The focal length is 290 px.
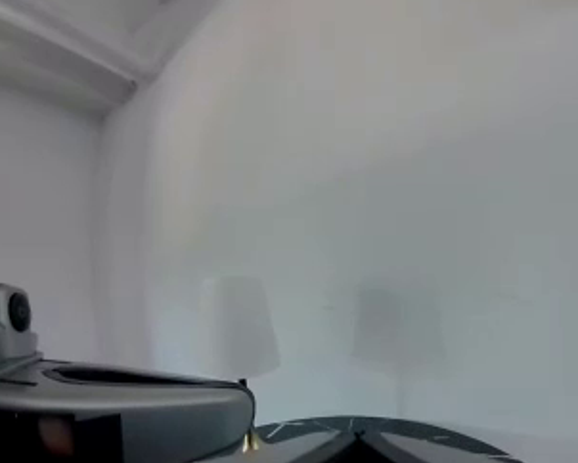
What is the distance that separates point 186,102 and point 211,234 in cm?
56.6

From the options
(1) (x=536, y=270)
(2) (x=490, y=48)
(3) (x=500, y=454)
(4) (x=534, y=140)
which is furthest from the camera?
(2) (x=490, y=48)

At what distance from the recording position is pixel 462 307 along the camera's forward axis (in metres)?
0.545

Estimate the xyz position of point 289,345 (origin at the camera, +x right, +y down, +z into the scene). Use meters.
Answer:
(-0.006, 0.307, 0.757)

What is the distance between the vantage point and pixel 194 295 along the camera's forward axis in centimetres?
96.9

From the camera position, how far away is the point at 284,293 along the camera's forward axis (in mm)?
787

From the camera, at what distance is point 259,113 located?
0.930 metres

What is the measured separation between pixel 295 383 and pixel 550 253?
72.6cm

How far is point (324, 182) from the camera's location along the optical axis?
0.773 meters

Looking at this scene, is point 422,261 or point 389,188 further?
point 389,188

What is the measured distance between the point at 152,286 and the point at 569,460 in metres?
1.430

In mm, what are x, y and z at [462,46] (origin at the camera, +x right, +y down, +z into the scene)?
(416, -514, 637)

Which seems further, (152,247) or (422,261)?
(152,247)

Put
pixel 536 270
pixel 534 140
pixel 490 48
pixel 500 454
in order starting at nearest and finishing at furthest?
1. pixel 500 454
2. pixel 536 270
3. pixel 534 140
4. pixel 490 48

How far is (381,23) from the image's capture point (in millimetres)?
767

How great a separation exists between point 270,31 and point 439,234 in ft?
2.973

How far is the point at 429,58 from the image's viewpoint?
67.8 cm

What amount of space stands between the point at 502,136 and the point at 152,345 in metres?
1.327

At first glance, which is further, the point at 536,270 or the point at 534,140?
the point at 534,140

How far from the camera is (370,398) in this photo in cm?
61.8

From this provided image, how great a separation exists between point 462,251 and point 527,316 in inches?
8.28

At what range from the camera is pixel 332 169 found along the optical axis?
0.768 metres

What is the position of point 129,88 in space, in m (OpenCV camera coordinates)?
(-0.798, -0.708, 1.389)
